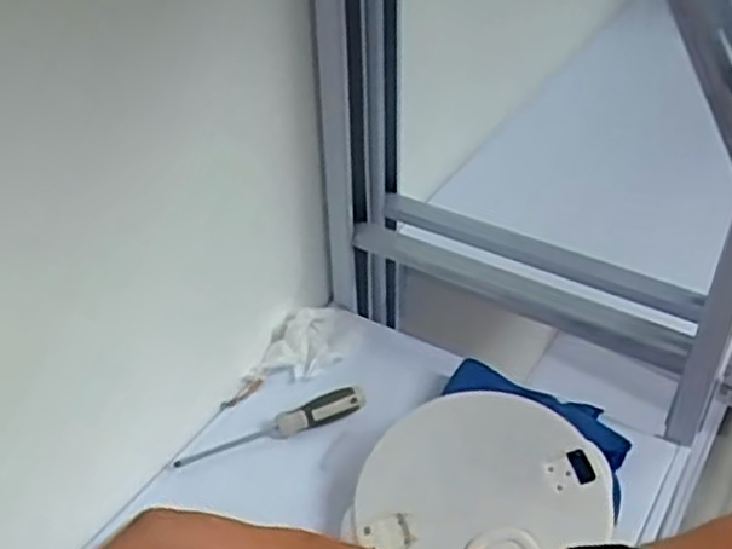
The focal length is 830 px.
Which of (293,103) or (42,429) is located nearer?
(293,103)

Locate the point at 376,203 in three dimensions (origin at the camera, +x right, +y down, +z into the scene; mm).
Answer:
(12, -80, 942)

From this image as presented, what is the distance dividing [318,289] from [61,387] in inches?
12.74

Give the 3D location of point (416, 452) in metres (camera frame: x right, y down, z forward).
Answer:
(0.043, 0.151, 0.701)

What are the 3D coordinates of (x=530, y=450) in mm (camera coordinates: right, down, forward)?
(138, 148, 698)

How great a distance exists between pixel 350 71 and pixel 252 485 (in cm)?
41.2

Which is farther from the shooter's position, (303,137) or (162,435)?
(162,435)

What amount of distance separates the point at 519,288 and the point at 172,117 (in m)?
0.411

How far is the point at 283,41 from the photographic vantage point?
803 mm

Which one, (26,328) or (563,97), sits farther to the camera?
(563,97)

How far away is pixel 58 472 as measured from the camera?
966 mm

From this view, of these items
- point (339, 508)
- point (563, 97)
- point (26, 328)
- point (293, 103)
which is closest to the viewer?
point (339, 508)

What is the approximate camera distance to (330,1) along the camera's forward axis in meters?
0.774

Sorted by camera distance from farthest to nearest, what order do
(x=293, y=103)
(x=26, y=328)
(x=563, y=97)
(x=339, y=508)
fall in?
(x=563, y=97) > (x=26, y=328) > (x=293, y=103) > (x=339, y=508)

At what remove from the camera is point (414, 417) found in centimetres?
71.4

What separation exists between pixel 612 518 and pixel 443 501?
0.138 meters

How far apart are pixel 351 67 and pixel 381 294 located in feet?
0.910

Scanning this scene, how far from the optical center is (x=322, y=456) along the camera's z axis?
78.4 cm

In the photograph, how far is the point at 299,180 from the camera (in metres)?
0.913

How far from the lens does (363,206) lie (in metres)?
0.934

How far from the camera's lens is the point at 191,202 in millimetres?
929

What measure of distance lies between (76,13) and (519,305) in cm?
53.6

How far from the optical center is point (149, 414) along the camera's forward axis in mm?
1008
